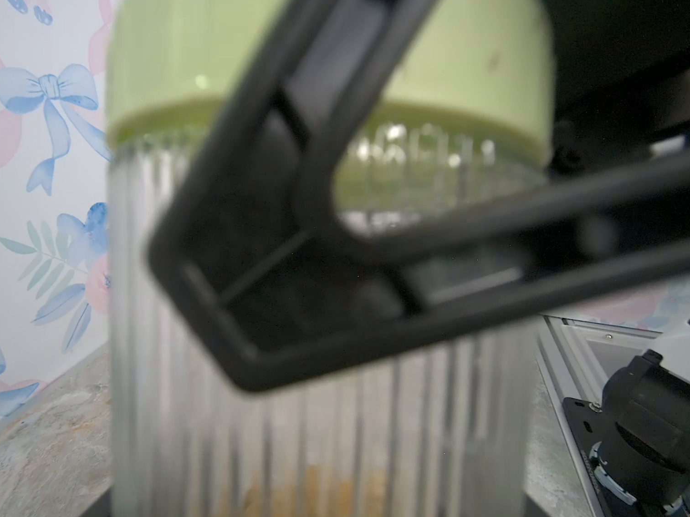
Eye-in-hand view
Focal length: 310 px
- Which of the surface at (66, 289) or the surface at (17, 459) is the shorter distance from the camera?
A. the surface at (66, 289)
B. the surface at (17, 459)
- B
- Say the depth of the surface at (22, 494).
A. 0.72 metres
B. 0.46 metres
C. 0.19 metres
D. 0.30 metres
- D
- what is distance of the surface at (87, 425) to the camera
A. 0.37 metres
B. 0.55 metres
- A
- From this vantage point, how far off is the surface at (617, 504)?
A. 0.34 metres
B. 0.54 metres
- A
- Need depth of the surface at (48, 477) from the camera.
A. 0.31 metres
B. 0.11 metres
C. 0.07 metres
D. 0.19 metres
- A
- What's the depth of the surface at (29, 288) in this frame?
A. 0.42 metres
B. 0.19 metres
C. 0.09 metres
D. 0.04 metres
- A
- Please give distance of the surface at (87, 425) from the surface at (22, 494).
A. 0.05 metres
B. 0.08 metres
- B
